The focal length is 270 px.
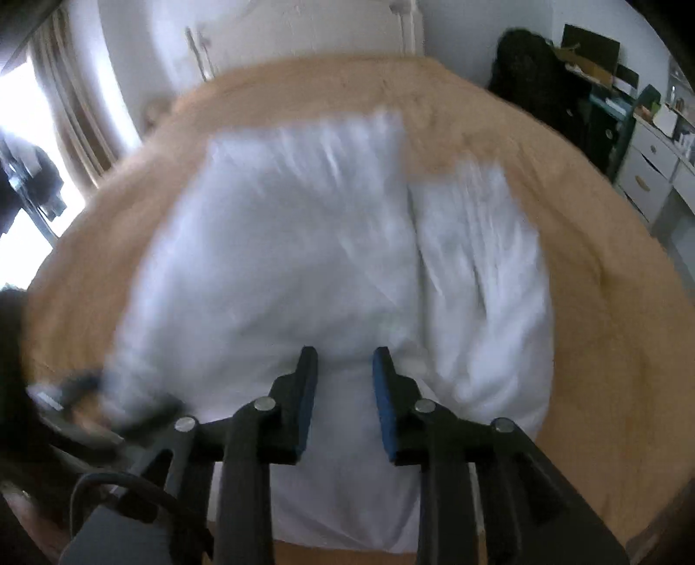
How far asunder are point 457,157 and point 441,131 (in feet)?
0.293

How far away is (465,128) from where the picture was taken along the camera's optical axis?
32.6 cm

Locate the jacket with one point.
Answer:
[304,261]

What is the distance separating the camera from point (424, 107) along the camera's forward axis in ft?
1.337

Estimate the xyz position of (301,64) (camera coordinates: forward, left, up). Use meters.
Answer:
(0.979, 0.218, 1.128)

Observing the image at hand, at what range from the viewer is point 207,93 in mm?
1053

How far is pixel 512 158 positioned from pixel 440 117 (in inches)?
6.50

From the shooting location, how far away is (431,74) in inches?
26.22

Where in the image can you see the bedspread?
[587,261]

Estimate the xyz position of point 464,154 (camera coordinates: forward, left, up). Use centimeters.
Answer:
(27.3, -14.7, 16.5)

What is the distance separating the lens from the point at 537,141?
29.5 centimetres

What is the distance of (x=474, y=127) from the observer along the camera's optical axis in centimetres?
32.6

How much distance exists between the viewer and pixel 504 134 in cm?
30.8

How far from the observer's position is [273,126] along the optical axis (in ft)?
1.494
